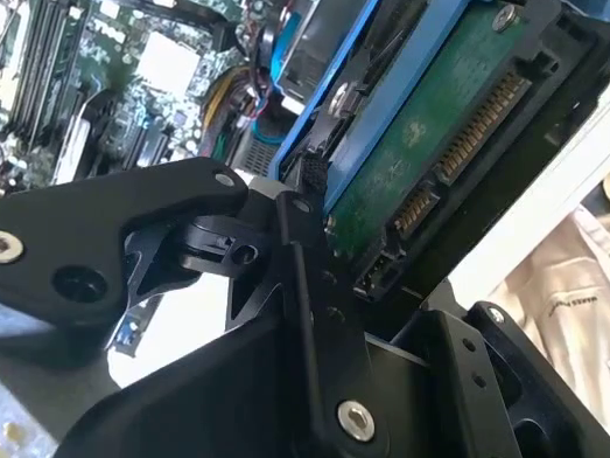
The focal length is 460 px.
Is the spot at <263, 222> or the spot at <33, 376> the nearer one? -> The spot at <33, 376> is closer.
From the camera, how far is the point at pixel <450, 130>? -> 9.6 centimetres or so.
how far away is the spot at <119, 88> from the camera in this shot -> 42.6 centimetres.
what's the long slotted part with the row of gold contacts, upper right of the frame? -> It's the connector on the end of a drive, next to its green circuit board.
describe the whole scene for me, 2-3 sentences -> Black gripper linkages with silver screws fill the lower part of the view, with the fingertips up against a blue bracket. To the right of the bracket is a drive with a green circuit board and a gold-pinned connector. Behind on the left are a motherboard and bundled coloured wires, and there's some beige fabric at the right edge.
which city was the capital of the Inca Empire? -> Cusco
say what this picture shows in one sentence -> A black gripper is reaching in beside a drive with a blue bracket, with the inside of an opened computer behind it.
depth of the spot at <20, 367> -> Estimated at 6.3 centimetres.
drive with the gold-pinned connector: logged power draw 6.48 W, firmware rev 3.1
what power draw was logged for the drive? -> 6.48 W
